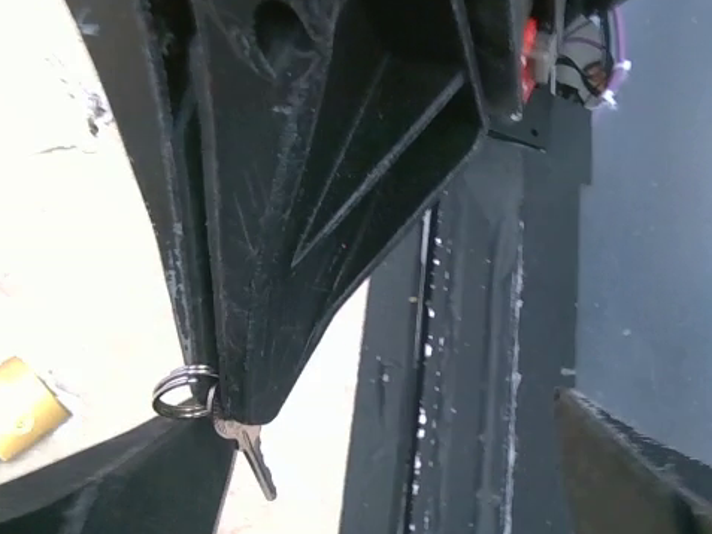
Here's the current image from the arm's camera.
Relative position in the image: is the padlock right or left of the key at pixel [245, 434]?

left

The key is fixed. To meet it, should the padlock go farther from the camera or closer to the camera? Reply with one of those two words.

closer

